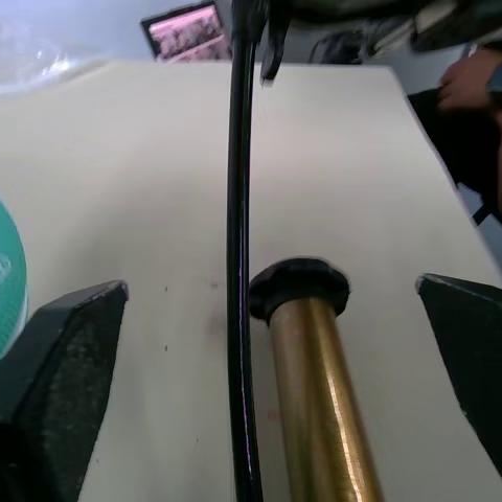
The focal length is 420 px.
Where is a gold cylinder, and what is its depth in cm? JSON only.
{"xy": [331, 470], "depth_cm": 12.5}
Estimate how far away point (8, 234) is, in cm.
13.8
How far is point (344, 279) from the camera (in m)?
0.171
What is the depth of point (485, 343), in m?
0.075
